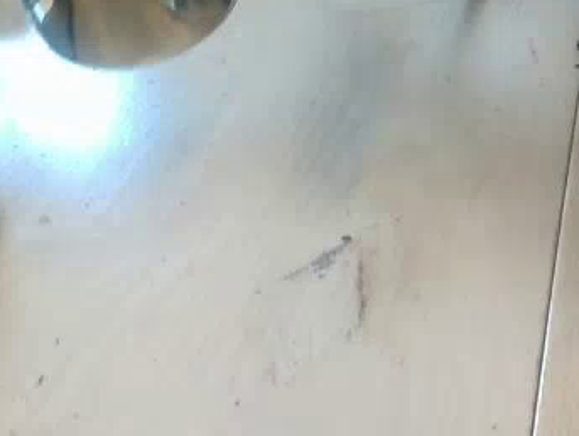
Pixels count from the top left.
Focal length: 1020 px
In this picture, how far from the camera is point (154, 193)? About 45.3 centimetres from the camera.
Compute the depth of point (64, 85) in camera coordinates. Looks like 51.0 centimetres.
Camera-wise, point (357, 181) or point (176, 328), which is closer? Point (176, 328) is the nearer one.
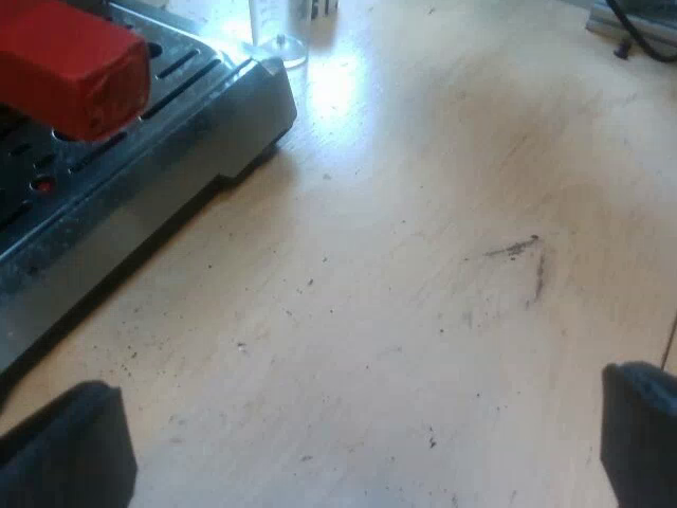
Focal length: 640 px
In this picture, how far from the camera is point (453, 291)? About 34.6 centimetres from the camera.
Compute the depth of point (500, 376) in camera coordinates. Looks like 31.3 centimetres.
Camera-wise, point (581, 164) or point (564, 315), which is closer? Point (564, 315) is the nearer one.
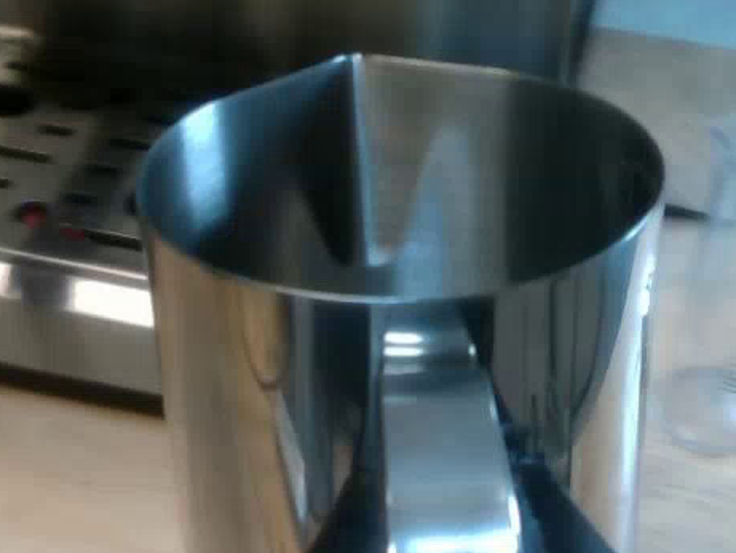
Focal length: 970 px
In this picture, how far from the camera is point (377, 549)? About 8.6 centimetres from the camera.
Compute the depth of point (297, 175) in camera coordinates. Looks like 18.3 centimetres.
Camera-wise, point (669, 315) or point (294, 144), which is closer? Point (294, 144) is the nearer one.
